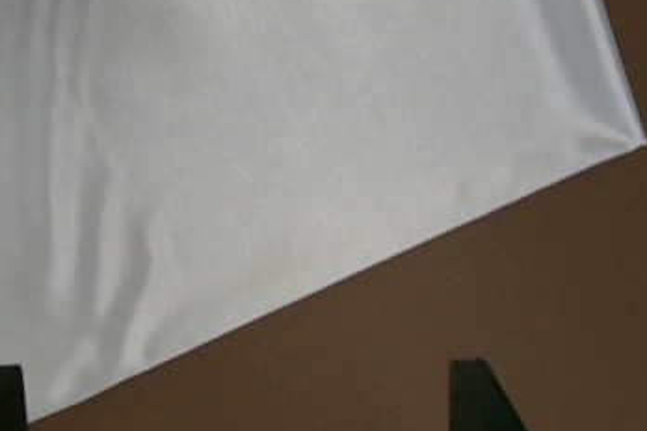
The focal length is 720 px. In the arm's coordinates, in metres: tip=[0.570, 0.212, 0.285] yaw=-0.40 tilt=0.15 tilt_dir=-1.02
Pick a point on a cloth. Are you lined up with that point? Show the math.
Cloth: pixel (248, 19)
Where the gripper would land: (208, 115)
Error right in the picture ≈ 0.025 m
Error up in the picture ≈ 0.058 m
Picture right, in the arm's axes = (cos(yaw), sin(yaw)) = (cos(-0.40), sin(-0.40)) = (0.921, -0.389)
Picture up, in the arm's axes = (-sin(yaw), cos(yaw)) = (0.389, 0.921)
Move = error right × picture right + error up × picture up = 0.025 × (0.921, -0.389) + 0.058 × (0.389, 0.921) = (0.046, 0.044) m
Goal = tip + move = (0.570, 0.212) + (0.046, 0.044) = (0.616, 0.256) m
Length of the move = √(0.046² + 0.044²) = 0.064 m
Lined up (within 0.02 m)? 0.064 ≥ 0.02, so no
